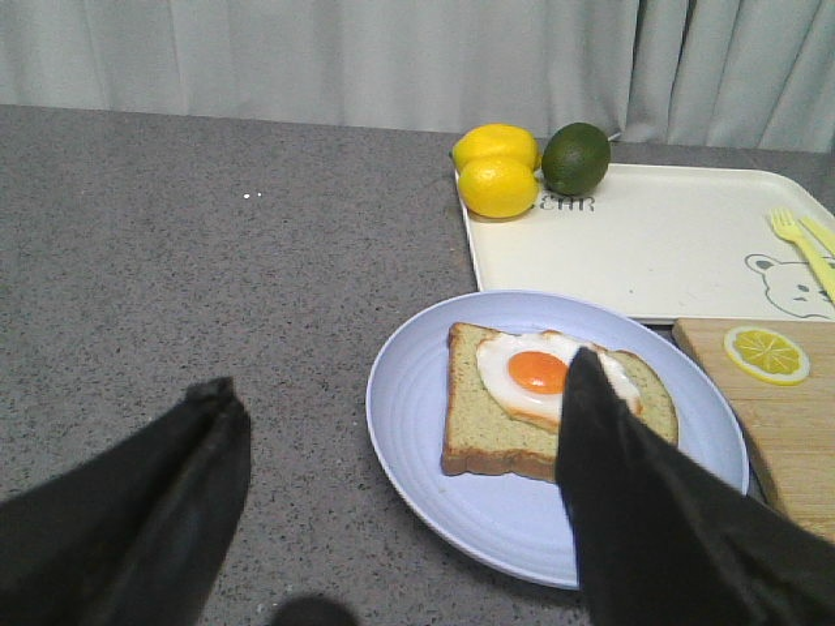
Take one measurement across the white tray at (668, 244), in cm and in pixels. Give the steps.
Real span: about 31.0 cm
Opposite edges: (469, 243), (787, 243)
Span in the image = 787 - 469 = 318 px
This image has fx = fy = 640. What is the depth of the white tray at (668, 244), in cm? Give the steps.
Depth = focal length * real span / span in the image = 640 * 31.0 / 318 = 62.4 cm
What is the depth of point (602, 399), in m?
0.100
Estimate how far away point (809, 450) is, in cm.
39.4
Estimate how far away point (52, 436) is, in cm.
38.3
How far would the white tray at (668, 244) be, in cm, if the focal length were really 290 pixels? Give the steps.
Depth = focal length * real span / span in the image = 290 * 31.0 / 318 = 28.3 cm
